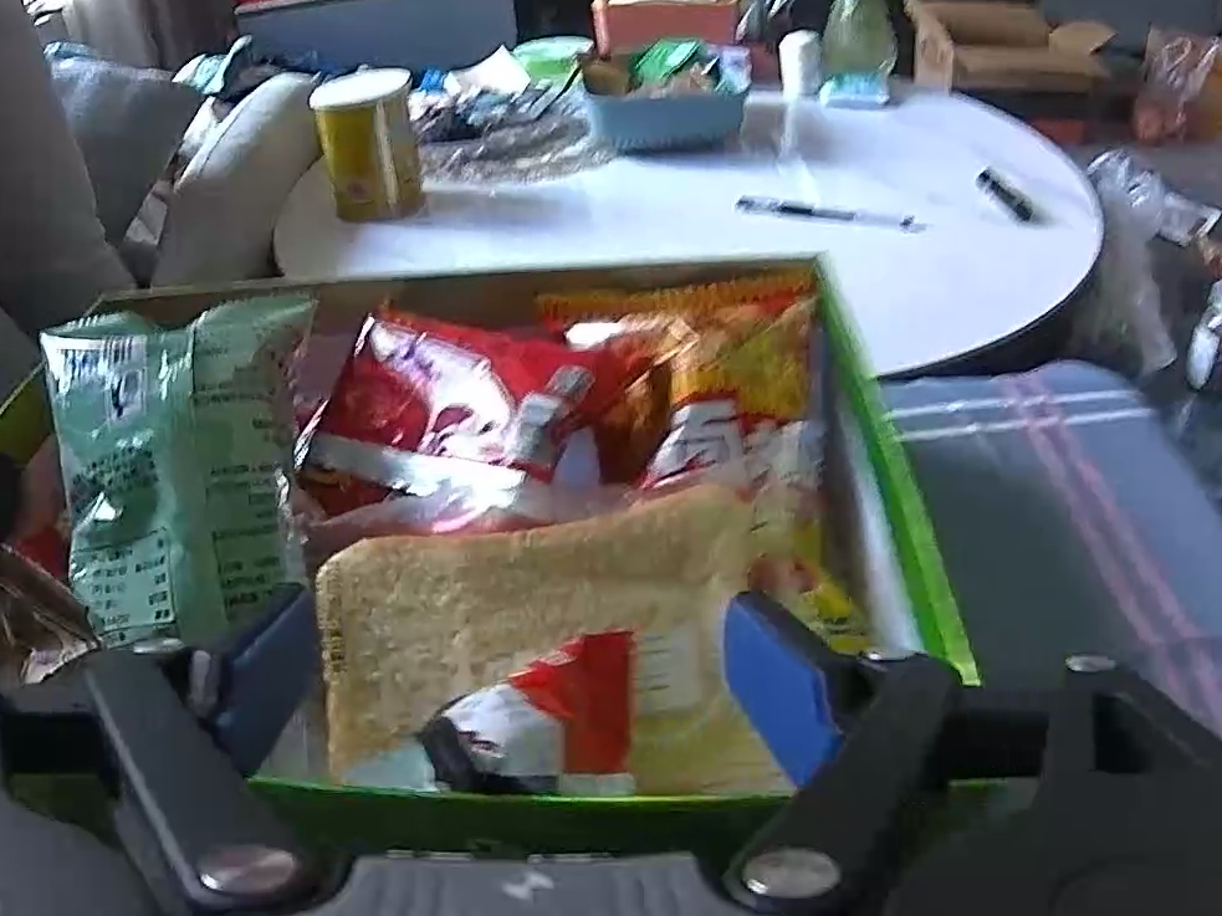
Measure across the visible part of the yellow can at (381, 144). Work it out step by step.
Physical size ≈ 7.9 cm
Endpoints: (322, 150), (415, 141)
Apparent size = √((415 - 322)² + (150 - 141)²) = 93 px
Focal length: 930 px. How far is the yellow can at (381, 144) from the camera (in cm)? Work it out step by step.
Distance = focal length × physical size / apparent size = 930 × 7.9 / 93 = 79.0 cm
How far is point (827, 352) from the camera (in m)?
0.281
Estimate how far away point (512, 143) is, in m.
0.863
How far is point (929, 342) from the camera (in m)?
0.537
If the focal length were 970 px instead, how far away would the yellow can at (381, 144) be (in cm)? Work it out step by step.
Distance = focal length × physical size / apparent size = 970 × 7.9 / 93 = 82.4 cm
